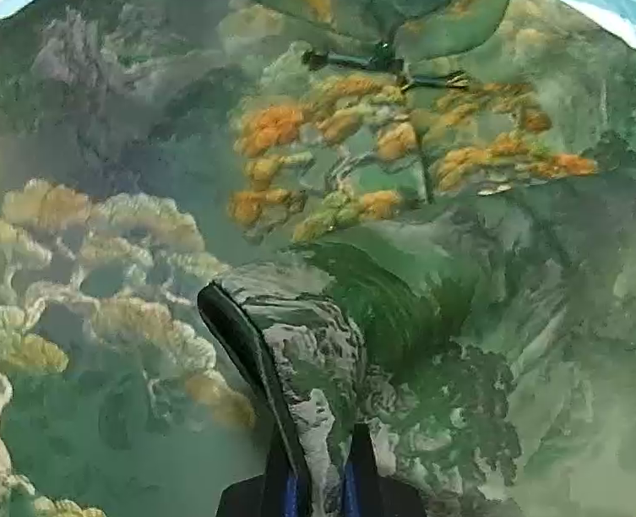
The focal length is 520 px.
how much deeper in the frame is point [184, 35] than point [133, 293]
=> 5.1 centimetres
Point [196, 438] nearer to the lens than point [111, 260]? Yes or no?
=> yes
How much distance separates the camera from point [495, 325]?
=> 13.4 centimetres
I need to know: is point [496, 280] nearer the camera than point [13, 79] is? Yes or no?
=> yes
